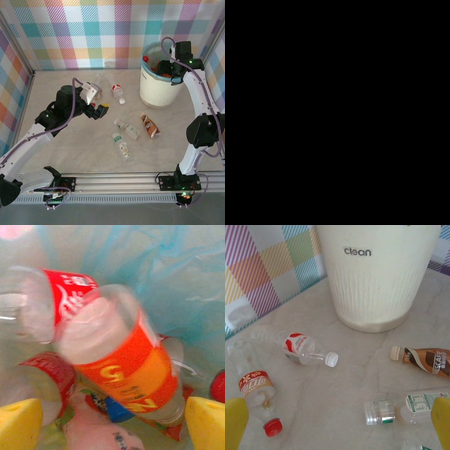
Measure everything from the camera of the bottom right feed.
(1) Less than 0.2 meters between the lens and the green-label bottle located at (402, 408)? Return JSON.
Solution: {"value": false}
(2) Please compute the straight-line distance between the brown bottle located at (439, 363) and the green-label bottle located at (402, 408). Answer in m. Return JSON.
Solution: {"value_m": 0.122}
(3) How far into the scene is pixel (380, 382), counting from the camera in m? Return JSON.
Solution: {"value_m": 0.406}
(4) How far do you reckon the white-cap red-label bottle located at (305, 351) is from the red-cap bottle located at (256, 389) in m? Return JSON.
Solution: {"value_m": 0.124}
